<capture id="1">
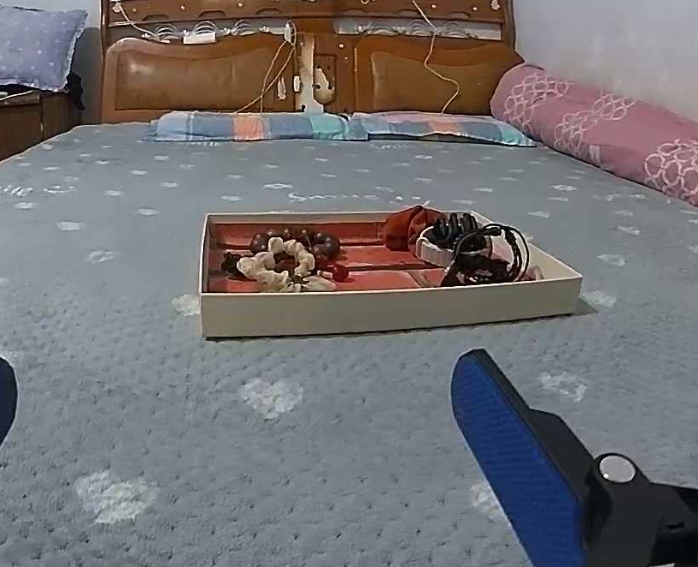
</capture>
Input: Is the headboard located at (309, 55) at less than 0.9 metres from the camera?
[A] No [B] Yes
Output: A
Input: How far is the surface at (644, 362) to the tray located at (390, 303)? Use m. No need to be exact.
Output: 0.2 metres
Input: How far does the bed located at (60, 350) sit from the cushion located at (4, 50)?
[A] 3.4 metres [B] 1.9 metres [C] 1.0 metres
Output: B
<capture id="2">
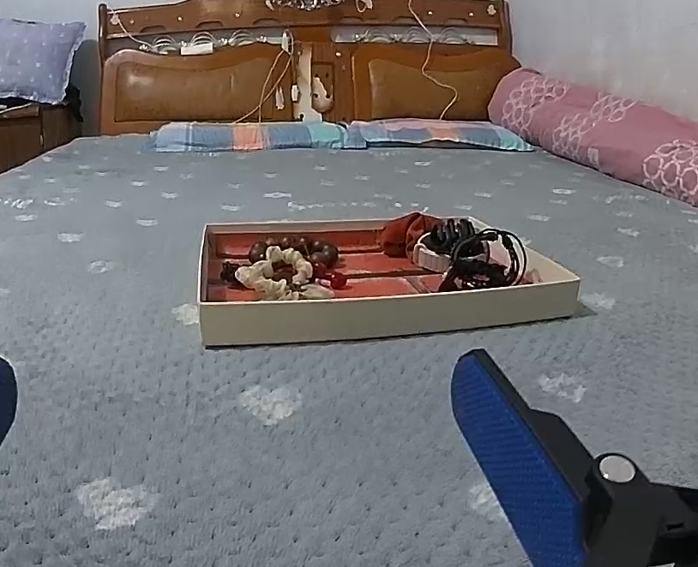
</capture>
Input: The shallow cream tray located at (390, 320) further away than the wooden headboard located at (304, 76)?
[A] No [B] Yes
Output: A
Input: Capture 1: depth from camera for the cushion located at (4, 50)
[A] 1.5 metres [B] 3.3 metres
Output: A
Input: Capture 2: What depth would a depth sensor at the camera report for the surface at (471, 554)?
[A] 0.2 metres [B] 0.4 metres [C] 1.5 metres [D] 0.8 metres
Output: A
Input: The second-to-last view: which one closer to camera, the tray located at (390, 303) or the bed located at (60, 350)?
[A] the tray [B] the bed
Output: B
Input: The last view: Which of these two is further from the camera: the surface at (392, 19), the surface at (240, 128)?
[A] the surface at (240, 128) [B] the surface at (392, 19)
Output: B
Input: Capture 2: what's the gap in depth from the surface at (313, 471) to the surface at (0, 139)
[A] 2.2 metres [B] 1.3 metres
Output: B
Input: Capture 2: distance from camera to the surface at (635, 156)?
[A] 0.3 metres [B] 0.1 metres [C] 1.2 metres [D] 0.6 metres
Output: C
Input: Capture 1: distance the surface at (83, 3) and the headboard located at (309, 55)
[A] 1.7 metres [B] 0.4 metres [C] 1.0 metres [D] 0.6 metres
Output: C
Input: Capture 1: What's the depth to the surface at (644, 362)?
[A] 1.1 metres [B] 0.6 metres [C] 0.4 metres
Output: C
